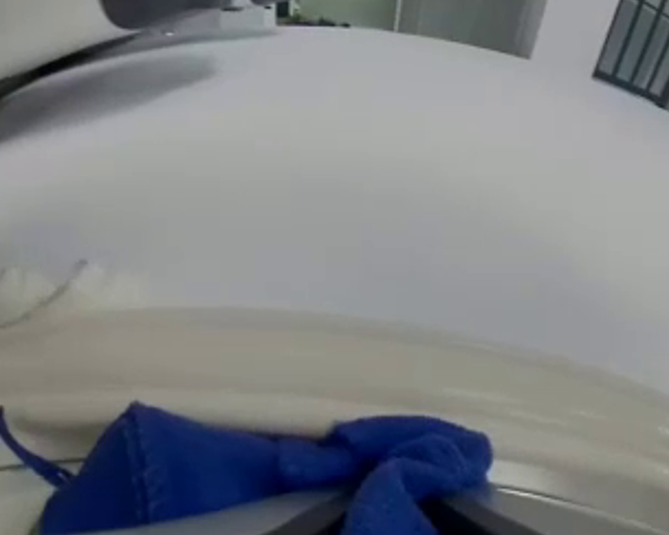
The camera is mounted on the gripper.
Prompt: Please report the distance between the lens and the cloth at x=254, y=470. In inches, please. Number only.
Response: 3.8

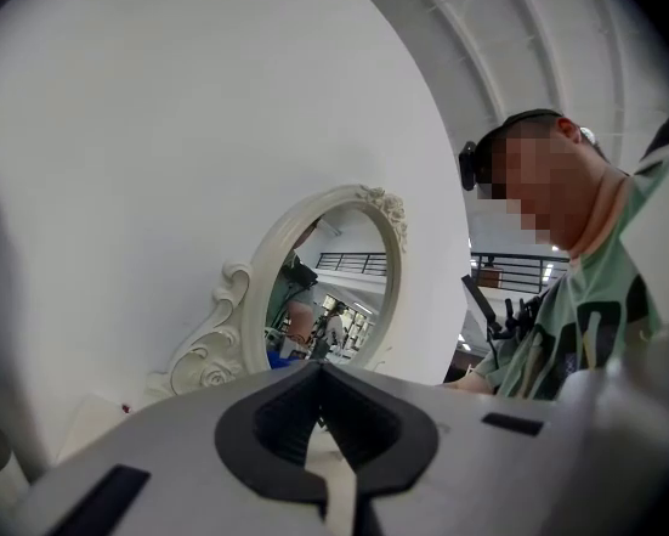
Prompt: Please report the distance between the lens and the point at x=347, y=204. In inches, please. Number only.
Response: 19.1

